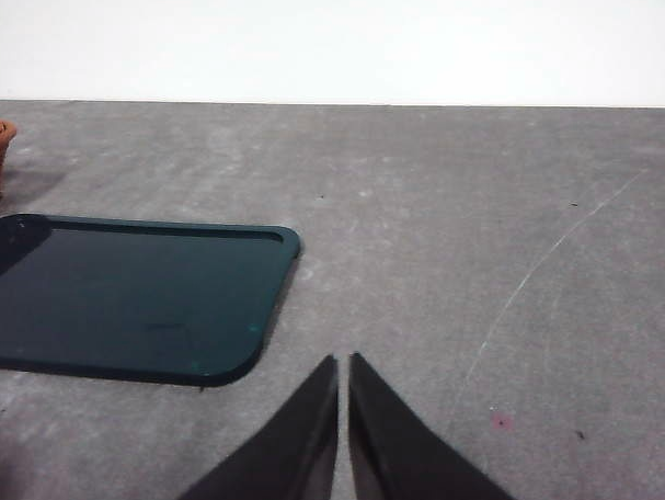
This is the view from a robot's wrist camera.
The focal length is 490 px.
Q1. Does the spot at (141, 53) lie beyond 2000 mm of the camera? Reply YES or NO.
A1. NO.

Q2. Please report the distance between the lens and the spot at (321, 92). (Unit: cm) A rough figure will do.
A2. Looks like 70 cm.

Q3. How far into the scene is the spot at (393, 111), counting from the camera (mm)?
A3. 667 mm or so.

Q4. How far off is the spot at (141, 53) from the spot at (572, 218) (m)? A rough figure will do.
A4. 0.61 m or so.

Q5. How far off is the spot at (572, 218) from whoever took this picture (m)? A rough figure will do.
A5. It's roughly 0.41 m from the lens.

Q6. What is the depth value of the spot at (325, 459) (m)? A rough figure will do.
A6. Around 0.10 m.

